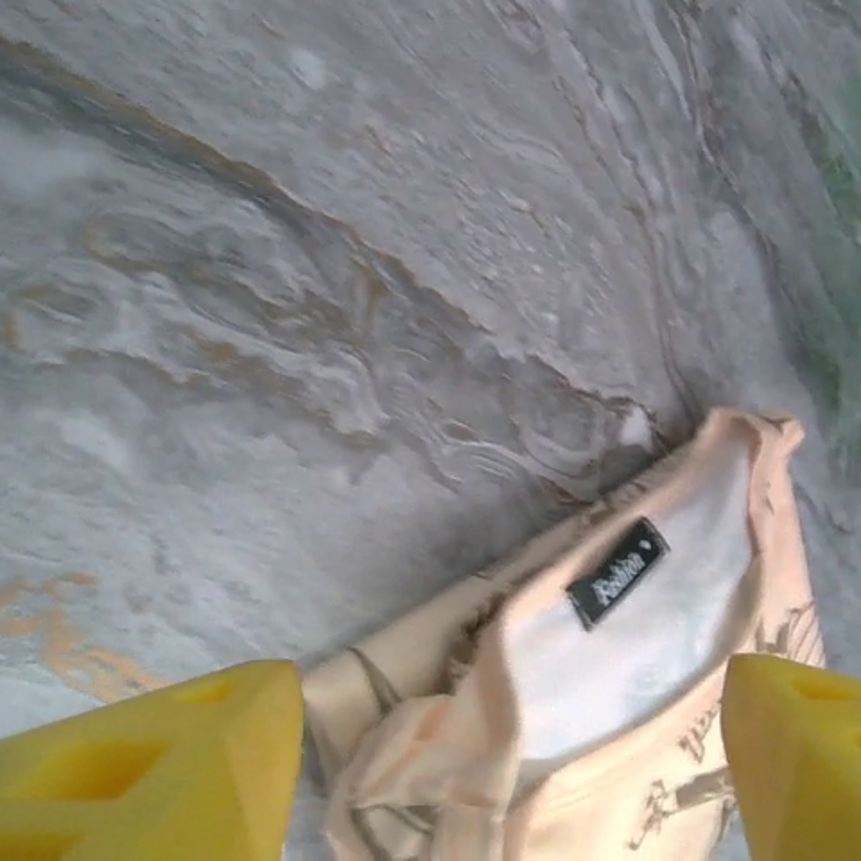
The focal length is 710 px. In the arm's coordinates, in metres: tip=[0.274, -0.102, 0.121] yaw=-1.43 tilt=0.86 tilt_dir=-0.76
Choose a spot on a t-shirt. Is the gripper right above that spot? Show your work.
T-shirt: at (669, 702)
Where the gripper would land: (209, 587)
Gap right in the picture ≈ 0.135 m
Gap up in the picture ≈ -0.047 m
Picture right, in the arm's axes = (cos(yaw), sin(yaw)) = (cos(-1.43), sin(-1.43)) = (0.140, -0.990)
Picture up, in the arm's axes = (-sin(yaw), cos(yaw)) = (0.990, 0.140)
Move = gap right * picture right + gap up * picture up = 0.135 * (0.140, -0.990) + (-0.047) * (0.990, 0.140) = (-0.028, -0.140) m
Goal = tip + move = (0.274, -0.102) + (-0.028, -0.140) = (0.246, -0.242) m
Length of the move = sqrt((-0.028)^2 + (-0.140)^2) = 0.143 m
Lined up (within 0.02 m)? 0.143 >= 0.02, so no
